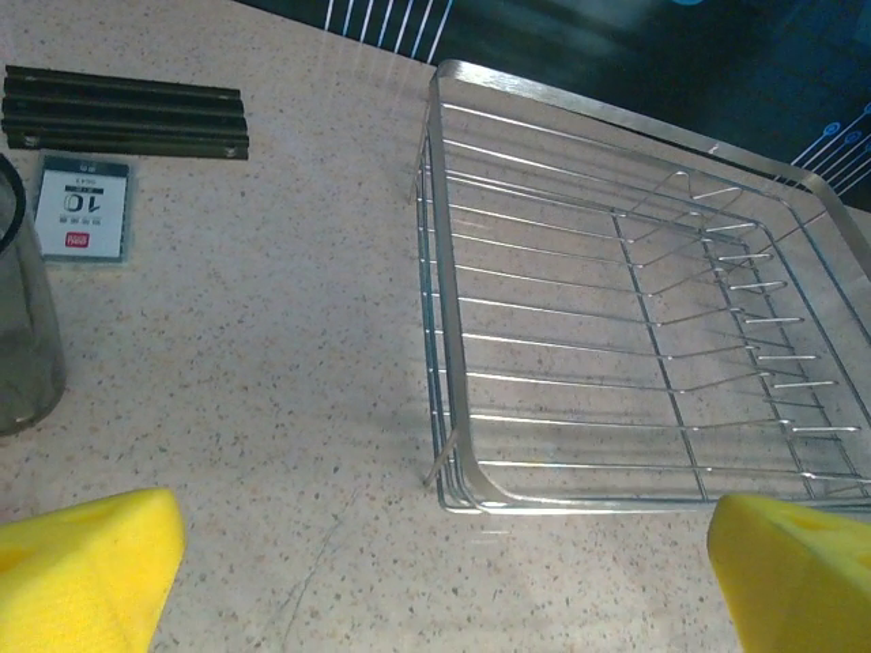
Q: What advance is still needed to bring the fingertips level with the smoky cup near (21,327)?
A: Approximately 0.110 meters
Q: From the wrist camera view, how far is the small card near (82,207) from the fingertips?
A: Approximately 0.342 meters
Q: What's the sideways correction so the jaws line up with the smoky cup near (21,327)?
A: Left by 0.163 meters
